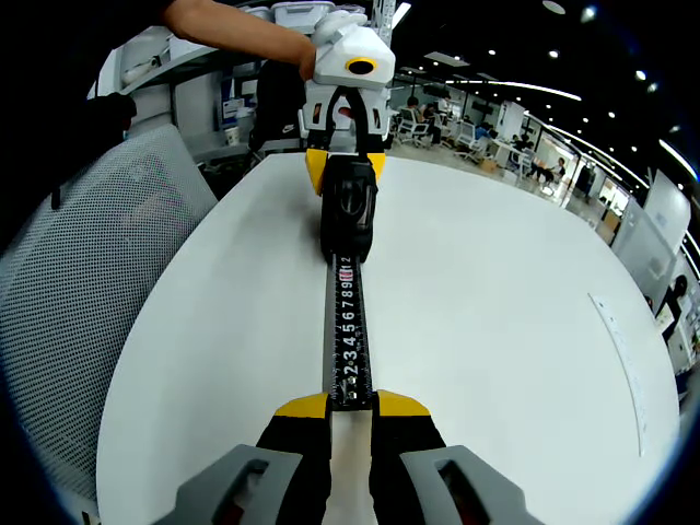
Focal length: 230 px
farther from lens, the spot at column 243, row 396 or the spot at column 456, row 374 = spot at column 456, row 374
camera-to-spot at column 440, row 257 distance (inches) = 9.2
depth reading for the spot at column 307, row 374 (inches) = 5.4
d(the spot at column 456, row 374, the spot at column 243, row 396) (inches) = 5.7
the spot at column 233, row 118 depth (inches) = 67.3
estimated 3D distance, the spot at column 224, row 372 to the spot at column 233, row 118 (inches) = 101.8
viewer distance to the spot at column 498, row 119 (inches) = 145.0
